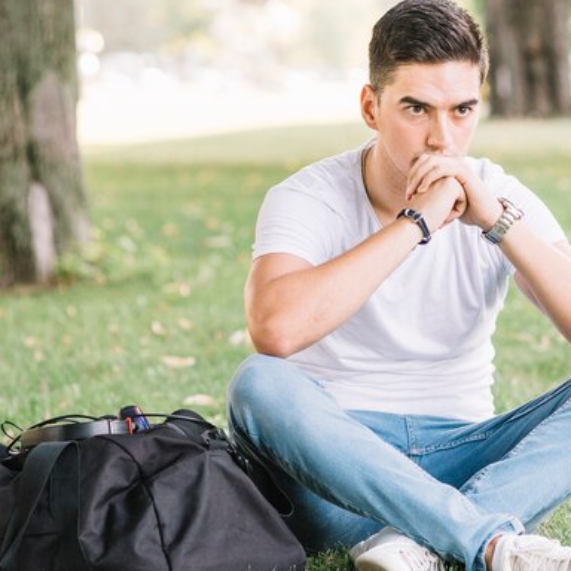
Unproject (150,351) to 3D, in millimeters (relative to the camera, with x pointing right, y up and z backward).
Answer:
(-646, -317, -6797)

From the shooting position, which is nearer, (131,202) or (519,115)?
(131,202)

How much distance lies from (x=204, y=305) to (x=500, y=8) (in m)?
20.4

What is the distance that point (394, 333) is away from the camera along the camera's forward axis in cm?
379

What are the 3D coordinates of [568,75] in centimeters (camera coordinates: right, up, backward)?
(577, 428, -2854)

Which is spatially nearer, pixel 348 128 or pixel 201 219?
pixel 201 219

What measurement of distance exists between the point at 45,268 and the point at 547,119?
20.4 metres

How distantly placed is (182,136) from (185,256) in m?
17.0

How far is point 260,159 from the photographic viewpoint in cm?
1953

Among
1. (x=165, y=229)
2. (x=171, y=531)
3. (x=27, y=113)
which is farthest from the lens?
(x=165, y=229)

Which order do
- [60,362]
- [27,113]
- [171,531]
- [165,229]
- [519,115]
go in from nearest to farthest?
[171,531] < [60,362] < [27,113] < [165,229] < [519,115]

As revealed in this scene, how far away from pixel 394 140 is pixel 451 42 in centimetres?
30

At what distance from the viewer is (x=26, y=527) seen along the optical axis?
133 inches

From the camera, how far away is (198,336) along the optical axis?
7152 millimetres

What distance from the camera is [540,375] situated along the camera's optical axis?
20.9ft

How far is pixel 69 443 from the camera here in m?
3.38

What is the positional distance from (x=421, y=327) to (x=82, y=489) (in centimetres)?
105

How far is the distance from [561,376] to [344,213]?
2754mm

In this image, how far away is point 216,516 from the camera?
11.2 ft

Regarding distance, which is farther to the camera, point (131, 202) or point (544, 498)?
point (131, 202)

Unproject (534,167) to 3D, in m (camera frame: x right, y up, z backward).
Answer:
(2.97, 1.41, -16.76)

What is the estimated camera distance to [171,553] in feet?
11.0

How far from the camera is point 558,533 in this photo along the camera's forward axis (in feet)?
13.4
